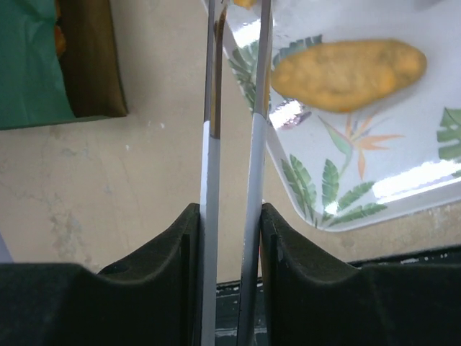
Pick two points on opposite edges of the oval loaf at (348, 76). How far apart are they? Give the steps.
Actual size: about 6.0 cm
Endpoints: (345, 41), (352, 111)
Size in the image = sqrt((352 - 345)^2 + (111 - 41)^2) = 70 px
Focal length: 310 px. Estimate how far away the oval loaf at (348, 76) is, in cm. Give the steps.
Depth = focal length * actual size / size in the image = 310 * 6.0 / 70 = 26.6 cm
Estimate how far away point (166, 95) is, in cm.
40.0
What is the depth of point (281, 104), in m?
0.34
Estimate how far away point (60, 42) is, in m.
0.41
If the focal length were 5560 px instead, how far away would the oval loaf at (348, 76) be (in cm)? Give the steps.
Depth = focal length * actual size / size in the image = 5560 * 6.0 / 70 = 476.6 cm
